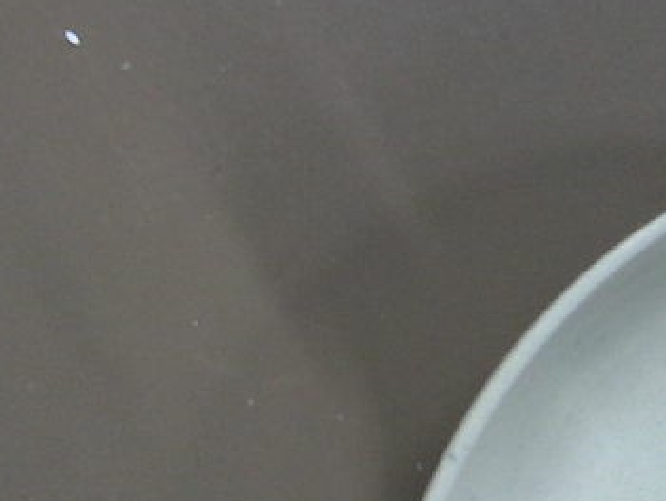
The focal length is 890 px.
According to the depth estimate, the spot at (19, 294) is 17.8 cm from the camera.
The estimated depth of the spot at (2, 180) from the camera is 17.7 cm.
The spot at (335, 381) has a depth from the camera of 18.6 cm.
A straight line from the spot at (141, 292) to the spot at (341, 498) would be 6.0 cm long.
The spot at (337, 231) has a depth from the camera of 18.6 cm.
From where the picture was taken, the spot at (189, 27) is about 18.2 cm away.
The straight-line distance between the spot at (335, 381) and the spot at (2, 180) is 7.9 cm.
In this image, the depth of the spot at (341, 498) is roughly 18.6 cm.
